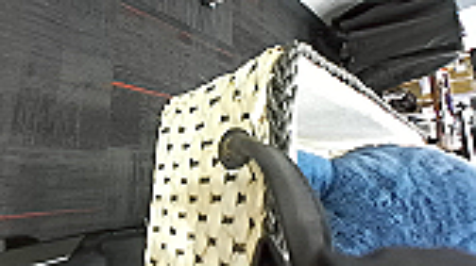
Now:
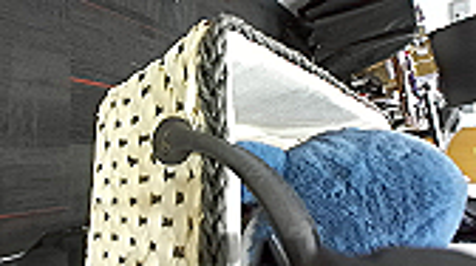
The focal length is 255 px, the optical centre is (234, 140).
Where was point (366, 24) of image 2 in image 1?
[406, 39]
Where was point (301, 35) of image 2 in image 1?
[332, 45]
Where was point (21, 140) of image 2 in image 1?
[64, 140]
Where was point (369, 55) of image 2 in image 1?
[406, 71]
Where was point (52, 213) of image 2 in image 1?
[88, 214]
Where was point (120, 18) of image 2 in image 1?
[159, 24]
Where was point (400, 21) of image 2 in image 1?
[444, 38]
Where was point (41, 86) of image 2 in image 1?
[85, 89]
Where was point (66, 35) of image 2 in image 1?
[111, 40]
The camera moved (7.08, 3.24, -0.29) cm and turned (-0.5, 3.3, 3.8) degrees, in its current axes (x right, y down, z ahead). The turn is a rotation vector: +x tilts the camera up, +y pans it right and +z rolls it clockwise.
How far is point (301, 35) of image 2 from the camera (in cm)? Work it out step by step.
In image 1: (332, 45)
Lens distortion: small
With the camera's turn undone = (332, 45) rotated by (0.5, -3.3, -3.8) degrees = (309, 39)
Parallax in x = 309 − 301 = 8 px, too small to triangulate
Depth by eye ≈ 211.1 cm
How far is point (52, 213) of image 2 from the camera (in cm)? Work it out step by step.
In image 1: (88, 214)
Lens distortion: small
With the camera's turn undone = (88, 214) rotated by (0.5, -3.3, -3.8) degrees = (74, 224)
Parallax in x = 74 − 52 = 22 px
Pixels from centre = 74 − 234 = -160 px
Depth = (focal length × move right − pixels from centre × move ahead) / parallax = (255 × 7.08 − (-160) × (-0.29)) / 22 = (1805.4 − 46.4) / 22 = 1759 / 22 = 80.0 cm
